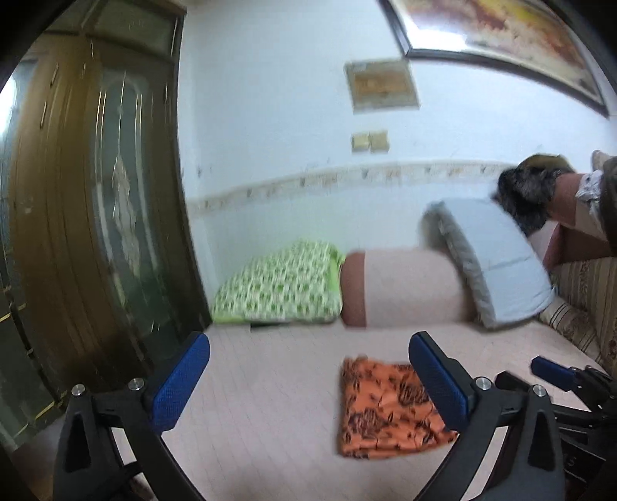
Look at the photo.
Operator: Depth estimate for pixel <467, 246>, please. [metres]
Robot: 0.716 m
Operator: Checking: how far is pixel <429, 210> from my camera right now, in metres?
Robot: 0.948 m
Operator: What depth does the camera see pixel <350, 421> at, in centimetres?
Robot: 37.8 cm
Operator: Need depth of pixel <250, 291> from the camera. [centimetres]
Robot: 88.0 cm
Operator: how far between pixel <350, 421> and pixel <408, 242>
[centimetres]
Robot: 88.2 cm
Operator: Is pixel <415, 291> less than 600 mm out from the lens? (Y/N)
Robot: N
